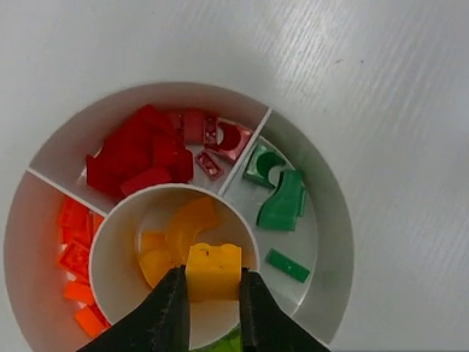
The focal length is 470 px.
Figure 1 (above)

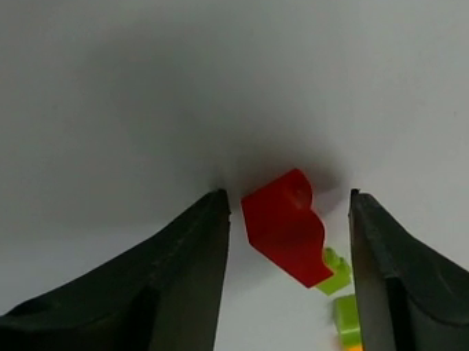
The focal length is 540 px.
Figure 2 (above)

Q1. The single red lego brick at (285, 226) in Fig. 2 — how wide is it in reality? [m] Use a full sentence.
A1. A gripper closing on the single red lego brick at (285, 226) in Fig. 2 needs an opening of about 0.019 meters.

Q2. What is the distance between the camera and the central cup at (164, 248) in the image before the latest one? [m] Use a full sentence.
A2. The central cup at (164, 248) in the image before the latest one is at a depth of 0.208 meters.

